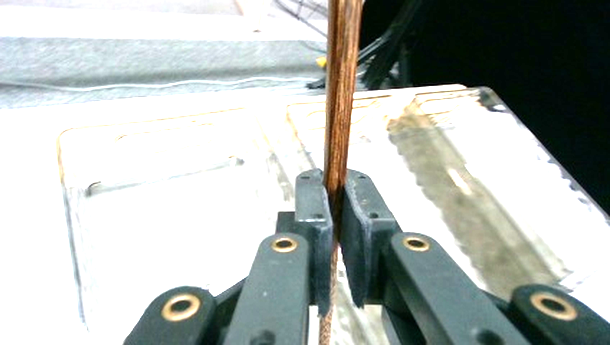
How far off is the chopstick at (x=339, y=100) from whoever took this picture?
roughly 82 mm
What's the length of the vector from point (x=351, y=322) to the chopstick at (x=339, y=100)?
roughly 184 mm
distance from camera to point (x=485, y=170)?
roughly 473 mm
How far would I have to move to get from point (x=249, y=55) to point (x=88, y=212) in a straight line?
roughly 1429 mm
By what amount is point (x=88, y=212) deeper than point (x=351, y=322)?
roughly 51 mm
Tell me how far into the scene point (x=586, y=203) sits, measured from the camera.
roughly 376 mm
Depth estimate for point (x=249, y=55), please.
roughly 1553 mm
